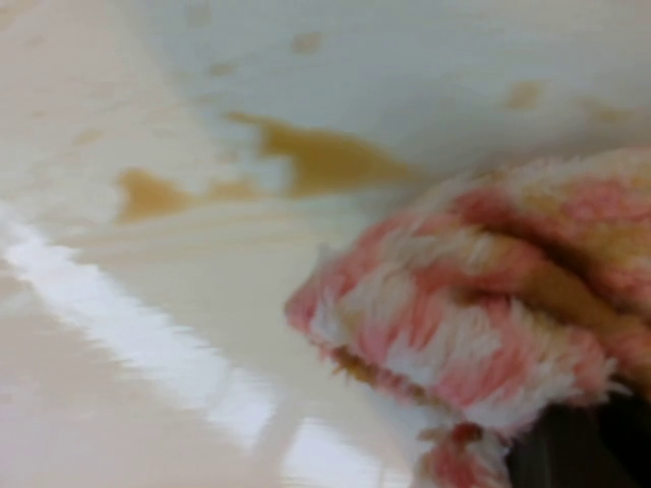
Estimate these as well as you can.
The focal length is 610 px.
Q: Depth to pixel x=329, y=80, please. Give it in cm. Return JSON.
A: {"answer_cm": 13.4}
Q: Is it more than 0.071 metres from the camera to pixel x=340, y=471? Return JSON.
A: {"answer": true}
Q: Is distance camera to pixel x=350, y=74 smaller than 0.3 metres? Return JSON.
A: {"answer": true}
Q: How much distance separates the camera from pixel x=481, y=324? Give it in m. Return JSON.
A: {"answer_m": 0.146}
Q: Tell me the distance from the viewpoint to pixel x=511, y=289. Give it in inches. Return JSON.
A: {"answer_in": 6.0}
